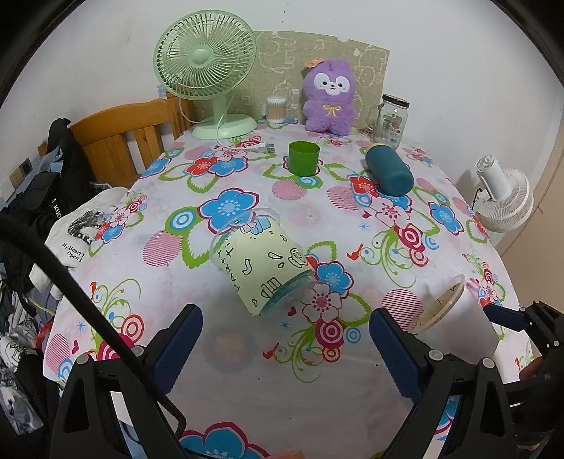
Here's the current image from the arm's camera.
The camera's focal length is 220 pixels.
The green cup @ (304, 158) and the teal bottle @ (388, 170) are 139 millimetres apart.
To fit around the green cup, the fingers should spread 51 millimetres.
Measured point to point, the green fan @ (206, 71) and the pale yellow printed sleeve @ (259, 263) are 406 millimetres apart.
